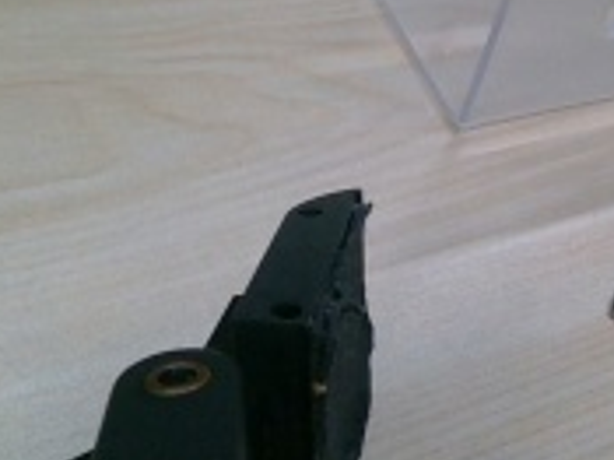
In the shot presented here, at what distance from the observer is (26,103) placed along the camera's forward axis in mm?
185

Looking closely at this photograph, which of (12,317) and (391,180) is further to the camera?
(391,180)

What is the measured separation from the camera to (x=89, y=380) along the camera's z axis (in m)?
0.149

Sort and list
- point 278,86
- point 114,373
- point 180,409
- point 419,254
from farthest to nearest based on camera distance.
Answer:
point 278,86 → point 419,254 → point 114,373 → point 180,409

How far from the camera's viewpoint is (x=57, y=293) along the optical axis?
0.522ft

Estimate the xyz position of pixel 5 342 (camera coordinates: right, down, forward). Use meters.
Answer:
(-0.055, 0.021, 0.153)

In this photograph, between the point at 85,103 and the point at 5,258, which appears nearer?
the point at 5,258

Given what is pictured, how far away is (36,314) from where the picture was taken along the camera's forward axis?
0.156 m

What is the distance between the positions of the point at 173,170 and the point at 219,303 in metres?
0.036

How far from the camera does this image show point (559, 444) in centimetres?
14.8

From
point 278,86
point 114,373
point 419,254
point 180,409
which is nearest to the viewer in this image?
point 180,409

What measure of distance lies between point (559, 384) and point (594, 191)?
57 millimetres

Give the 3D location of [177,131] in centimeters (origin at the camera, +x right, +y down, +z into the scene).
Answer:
(-2.9, -2.3, 18.5)

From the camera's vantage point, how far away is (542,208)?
0.595ft

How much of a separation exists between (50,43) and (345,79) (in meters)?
0.072

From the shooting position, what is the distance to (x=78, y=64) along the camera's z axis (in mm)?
193

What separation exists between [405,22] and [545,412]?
0.116 meters

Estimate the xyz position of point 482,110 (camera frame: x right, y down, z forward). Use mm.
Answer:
(44, -30, 187)

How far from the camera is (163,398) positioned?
0.070m

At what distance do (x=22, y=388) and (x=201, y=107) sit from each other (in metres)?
0.076

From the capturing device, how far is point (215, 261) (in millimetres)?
166

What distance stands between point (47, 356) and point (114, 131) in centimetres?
5.6

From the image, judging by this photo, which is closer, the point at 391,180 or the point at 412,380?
the point at 412,380
